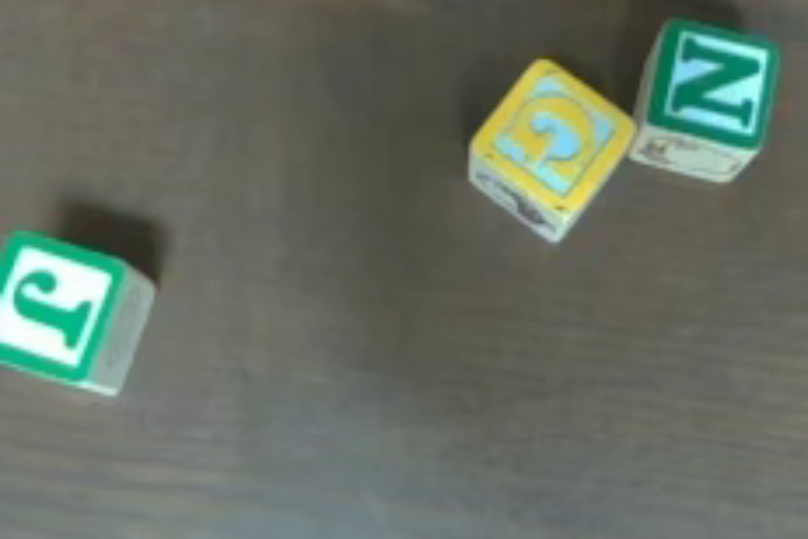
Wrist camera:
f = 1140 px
<question>From the viewpoint of someone looking back toward the camera, is the cube at column 708, row 75 right of the yellow block at column 554, row 138?
A. no
B. yes</question>
<answer>A. no</answer>
<question>Would a person facing the camera need to reach to their left to get the yellow block at column 554, row 138?
A. no
B. yes</question>
<answer>B. yes</answer>
<question>To approach the cube at column 708, row 75, should a gripper at the image's centre head right or left in the picture?
A. left
B. right</question>
<answer>B. right</answer>
